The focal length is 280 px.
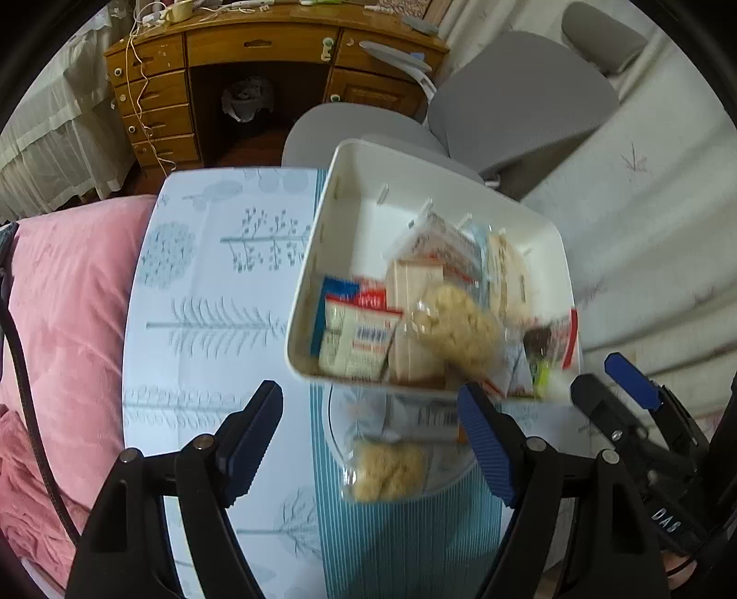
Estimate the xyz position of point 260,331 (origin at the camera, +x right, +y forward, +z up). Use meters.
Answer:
(-0.105, 0.268, -0.019)

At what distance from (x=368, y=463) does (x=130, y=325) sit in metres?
0.283

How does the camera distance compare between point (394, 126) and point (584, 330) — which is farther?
point (394, 126)

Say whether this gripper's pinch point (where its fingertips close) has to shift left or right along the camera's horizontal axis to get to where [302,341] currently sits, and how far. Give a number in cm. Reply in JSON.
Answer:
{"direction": "left", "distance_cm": 6.0}

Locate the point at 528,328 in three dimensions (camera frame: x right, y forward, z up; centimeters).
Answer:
(21.2, 33.0, -2.1)

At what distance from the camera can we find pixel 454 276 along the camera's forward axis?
291 mm

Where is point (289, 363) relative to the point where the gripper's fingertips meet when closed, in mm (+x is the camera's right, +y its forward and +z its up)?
(-57, 71, -3)

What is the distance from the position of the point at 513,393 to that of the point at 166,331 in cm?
35.7

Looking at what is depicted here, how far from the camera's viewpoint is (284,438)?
0.243 metres

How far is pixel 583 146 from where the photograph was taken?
31.4 cm

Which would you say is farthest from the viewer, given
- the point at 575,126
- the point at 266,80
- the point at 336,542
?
the point at 266,80

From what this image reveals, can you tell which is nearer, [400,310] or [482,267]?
[400,310]

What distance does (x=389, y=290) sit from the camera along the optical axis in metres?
0.266

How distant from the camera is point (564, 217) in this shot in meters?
0.418

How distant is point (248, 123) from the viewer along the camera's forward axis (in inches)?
40.08

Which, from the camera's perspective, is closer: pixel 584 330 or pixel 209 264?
pixel 209 264

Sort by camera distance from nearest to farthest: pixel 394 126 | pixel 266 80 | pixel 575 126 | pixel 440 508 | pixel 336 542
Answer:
pixel 336 542 → pixel 440 508 → pixel 575 126 → pixel 394 126 → pixel 266 80

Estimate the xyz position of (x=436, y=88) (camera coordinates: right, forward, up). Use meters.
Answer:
(0.217, 0.659, 0.696)

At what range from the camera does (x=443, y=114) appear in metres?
0.636

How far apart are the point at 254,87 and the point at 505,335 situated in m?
1.471

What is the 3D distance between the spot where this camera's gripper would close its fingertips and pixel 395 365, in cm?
13.3

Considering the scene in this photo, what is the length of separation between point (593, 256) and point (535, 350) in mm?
270

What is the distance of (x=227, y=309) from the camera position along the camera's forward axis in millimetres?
264

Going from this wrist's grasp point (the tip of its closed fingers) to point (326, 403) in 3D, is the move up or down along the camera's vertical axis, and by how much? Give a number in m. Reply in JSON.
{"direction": "down", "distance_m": 0.054}

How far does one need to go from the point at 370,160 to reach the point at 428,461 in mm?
336

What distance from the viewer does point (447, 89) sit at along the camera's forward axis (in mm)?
600

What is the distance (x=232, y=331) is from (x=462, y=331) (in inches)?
8.61
